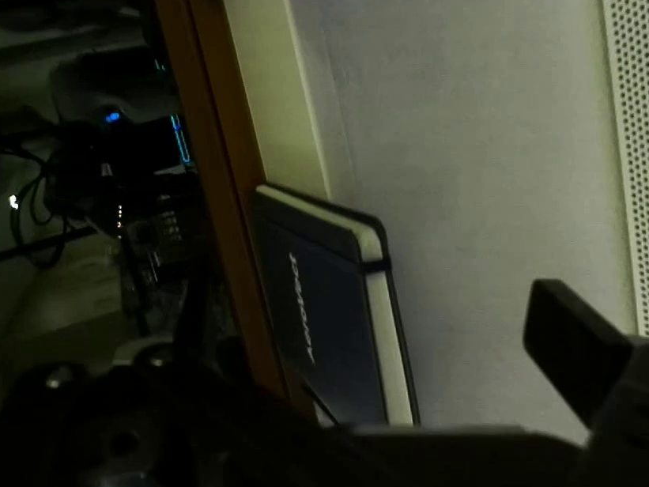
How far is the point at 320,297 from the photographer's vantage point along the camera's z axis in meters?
0.333

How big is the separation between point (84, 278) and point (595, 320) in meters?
4.710

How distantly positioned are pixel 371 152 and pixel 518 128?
8.9 cm

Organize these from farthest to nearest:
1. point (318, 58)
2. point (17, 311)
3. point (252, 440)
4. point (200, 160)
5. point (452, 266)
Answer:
point (17, 311) > point (200, 160) > point (452, 266) > point (318, 58) > point (252, 440)

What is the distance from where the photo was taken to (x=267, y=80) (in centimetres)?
36.8

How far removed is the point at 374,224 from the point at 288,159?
12.6cm

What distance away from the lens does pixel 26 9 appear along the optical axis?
57.80 inches

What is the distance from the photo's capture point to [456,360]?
0.365 m

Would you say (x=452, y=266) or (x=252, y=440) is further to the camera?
(x=452, y=266)

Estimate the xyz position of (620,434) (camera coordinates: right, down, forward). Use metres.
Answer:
(0.044, 0.029, 0.092)

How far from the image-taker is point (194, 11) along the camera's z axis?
436 millimetres

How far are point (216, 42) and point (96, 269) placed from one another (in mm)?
4387

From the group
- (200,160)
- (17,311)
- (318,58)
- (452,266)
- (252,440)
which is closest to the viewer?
(252,440)

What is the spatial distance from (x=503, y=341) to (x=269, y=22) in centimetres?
23.8

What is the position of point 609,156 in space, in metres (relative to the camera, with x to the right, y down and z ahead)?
(0.166, -0.051, 0.361)

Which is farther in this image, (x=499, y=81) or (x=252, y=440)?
(x=499, y=81)

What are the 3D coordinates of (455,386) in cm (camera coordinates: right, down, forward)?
(8.0, 8.8, 36.8)

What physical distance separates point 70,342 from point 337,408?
14.743ft

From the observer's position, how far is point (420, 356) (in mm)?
359

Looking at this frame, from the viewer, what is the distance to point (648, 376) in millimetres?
117

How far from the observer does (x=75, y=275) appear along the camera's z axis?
14.421 ft

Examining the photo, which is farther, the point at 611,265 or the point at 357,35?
the point at 611,265

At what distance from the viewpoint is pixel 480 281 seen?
1.180 ft
